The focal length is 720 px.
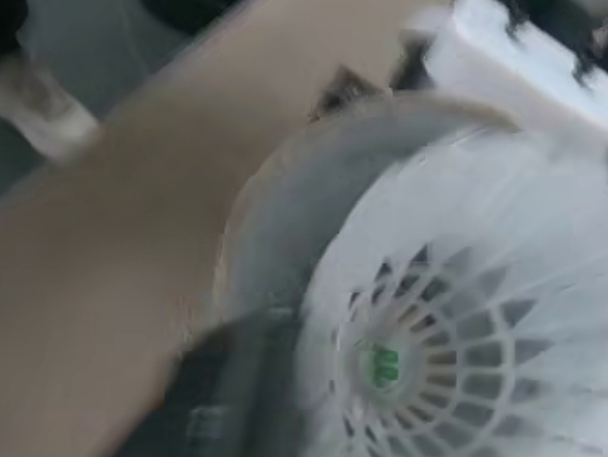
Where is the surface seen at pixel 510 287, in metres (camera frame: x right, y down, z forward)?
(0.038, 0.011, 0.128)

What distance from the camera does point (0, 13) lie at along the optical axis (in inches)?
42.15

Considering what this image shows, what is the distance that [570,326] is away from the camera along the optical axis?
0.401 feet

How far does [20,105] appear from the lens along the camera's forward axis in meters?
1.186

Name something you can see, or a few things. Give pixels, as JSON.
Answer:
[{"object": "grey floor", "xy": [108, 28]}]

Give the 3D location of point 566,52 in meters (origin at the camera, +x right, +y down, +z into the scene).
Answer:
(0.070, -0.047, 0.183)

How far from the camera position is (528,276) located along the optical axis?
0.126 metres

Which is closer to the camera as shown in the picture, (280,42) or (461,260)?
(461,260)

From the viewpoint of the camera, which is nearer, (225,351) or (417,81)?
(225,351)

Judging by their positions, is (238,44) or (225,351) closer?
(225,351)

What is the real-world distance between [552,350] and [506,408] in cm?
1.5

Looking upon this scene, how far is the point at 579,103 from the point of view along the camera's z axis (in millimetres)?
158

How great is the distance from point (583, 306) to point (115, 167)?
199mm

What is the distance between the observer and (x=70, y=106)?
1.220 m

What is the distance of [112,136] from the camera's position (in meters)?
0.284

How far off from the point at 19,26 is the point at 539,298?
113.7 centimetres

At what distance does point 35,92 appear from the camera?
46.85 inches
